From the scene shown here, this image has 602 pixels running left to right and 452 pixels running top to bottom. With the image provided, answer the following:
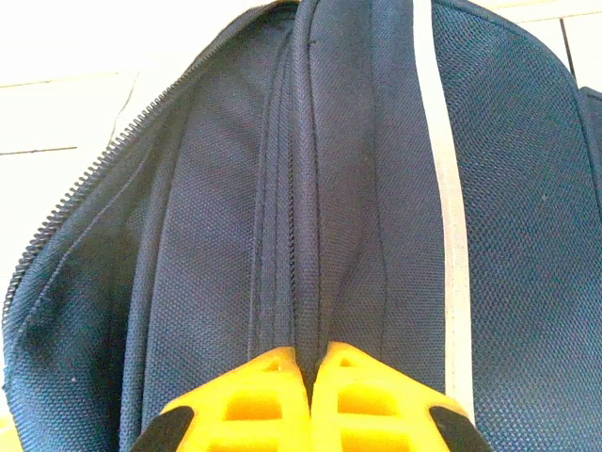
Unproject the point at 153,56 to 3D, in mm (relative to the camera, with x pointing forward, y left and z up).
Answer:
(456, 182, 214)

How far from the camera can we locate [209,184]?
120mm

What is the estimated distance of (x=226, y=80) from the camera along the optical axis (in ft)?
0.430

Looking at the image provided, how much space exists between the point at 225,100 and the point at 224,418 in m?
0.102

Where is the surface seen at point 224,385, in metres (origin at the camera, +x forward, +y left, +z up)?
(0.071, 0.015, -0.030)

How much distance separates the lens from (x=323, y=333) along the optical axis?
0.281ft

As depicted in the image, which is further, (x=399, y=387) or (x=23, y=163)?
(x=23, y=163)

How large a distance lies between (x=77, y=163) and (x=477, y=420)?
47.5 cm

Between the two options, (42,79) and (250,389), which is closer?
(250,389)

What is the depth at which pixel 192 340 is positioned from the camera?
104 mm

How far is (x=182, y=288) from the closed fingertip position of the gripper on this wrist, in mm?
43

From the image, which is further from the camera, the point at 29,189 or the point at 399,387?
the point at 29,189

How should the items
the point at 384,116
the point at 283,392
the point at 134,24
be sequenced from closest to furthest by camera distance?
the point at 283,392, the point at 384,116, the point at 134,24

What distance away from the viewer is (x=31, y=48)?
0.468m

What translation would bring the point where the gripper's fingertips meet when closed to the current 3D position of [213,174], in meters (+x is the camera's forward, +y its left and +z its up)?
(0.028, 0.030, 0.052)

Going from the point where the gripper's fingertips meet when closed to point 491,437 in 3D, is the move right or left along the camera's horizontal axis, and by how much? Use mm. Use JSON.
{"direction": "right", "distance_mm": 48}

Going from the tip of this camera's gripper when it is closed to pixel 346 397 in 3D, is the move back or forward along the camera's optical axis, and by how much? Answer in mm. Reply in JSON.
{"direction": "back", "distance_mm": 23}

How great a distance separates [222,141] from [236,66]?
30 mm

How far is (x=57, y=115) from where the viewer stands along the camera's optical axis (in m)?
0.459

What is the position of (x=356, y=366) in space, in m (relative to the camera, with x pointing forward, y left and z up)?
(0.077, -0.012, -0.028)

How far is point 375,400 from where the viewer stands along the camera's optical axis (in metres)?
0.070

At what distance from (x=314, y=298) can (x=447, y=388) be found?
1.85 inches

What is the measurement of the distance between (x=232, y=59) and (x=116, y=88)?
396 mm

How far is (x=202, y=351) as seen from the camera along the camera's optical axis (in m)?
0.103

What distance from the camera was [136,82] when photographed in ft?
1.477

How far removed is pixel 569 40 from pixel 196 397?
465mm

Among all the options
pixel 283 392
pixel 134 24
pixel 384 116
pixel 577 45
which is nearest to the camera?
pixel 283 392
